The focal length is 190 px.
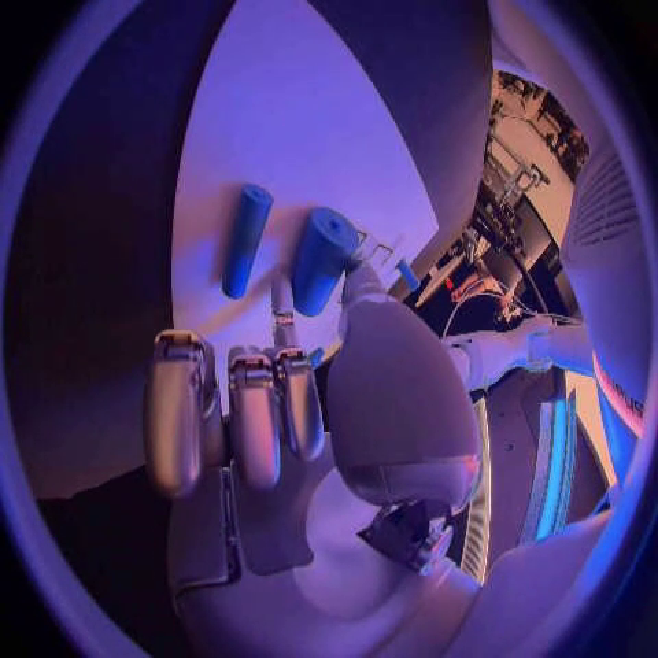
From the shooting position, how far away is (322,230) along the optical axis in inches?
4.09

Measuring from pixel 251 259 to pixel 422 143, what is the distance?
6.10 inches

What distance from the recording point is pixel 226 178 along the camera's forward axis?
64mm

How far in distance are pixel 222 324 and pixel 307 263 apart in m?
0.074

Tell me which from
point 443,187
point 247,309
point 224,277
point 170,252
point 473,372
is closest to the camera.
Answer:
point 170,252

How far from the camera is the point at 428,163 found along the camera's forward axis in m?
0.135

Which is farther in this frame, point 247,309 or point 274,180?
point 247,309

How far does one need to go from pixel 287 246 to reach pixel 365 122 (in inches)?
3.11

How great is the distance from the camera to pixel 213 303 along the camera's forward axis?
10.8 centimetres

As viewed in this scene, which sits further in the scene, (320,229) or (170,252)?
(320,229)

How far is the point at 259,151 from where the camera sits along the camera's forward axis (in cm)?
6.4

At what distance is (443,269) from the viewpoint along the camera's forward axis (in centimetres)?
133.5

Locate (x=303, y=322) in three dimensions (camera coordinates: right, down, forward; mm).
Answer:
(-24, -5, 219)

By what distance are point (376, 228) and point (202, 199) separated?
0.150 meters

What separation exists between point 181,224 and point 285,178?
53mm

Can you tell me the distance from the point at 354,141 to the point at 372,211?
0.064 metres

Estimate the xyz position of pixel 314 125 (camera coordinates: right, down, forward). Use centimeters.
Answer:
(-0.4, -7.7, 6.8)

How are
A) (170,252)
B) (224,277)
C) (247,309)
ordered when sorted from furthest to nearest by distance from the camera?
1. (247,309)
2. (224,277)
3. (170,252)

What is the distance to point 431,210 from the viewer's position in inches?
8.42

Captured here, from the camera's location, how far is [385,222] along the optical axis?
17.0cm

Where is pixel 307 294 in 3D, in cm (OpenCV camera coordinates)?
(-1.2, -2.0, 13.3)

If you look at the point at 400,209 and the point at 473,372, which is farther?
the point at 473,372

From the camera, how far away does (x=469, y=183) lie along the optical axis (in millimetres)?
230
